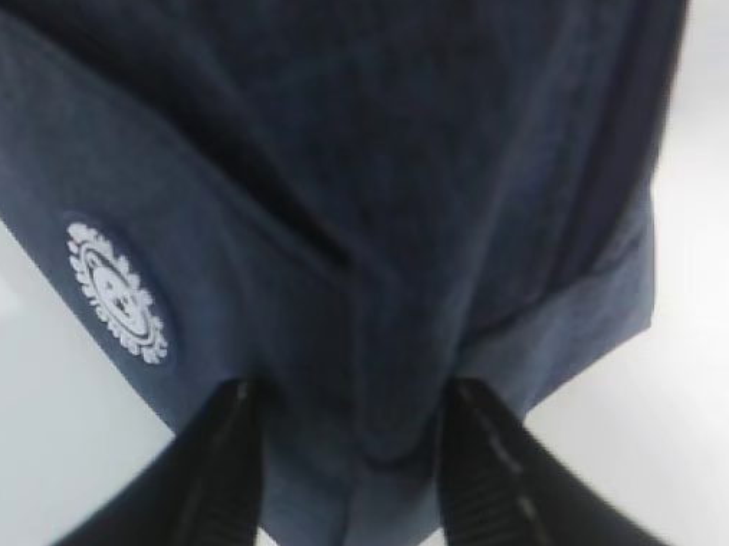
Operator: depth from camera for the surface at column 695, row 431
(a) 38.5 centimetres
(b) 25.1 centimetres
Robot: (b) 25.1 centimetres
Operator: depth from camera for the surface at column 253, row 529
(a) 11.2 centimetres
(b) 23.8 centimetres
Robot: (a) 11.2 centimetres
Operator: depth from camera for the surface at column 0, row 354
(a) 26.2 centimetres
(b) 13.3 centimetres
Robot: (a) 26.2 centimetres
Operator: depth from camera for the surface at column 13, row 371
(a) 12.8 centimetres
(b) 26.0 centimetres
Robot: (b) 26.0 centimetres
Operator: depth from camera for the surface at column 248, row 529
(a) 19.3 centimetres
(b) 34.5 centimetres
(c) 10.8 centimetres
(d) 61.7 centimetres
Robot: (c) 10.8 centimetres
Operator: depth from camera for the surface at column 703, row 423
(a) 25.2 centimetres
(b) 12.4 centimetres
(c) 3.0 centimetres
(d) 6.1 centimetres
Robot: (a) 25.2 centimetres
